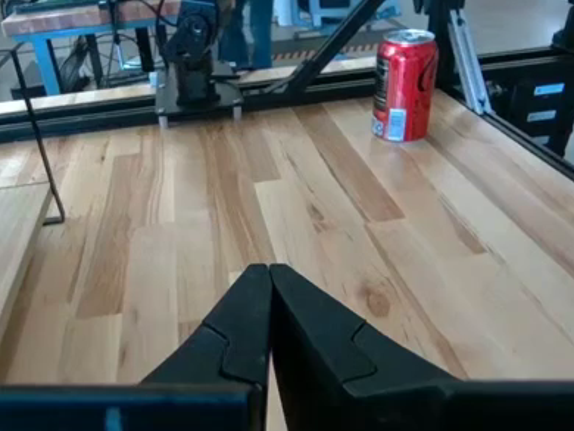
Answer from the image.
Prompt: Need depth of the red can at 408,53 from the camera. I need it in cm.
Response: Looks like 51.7 cm.

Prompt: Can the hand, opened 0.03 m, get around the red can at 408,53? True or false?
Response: false

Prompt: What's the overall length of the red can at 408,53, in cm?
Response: 12.4 cm end to end.

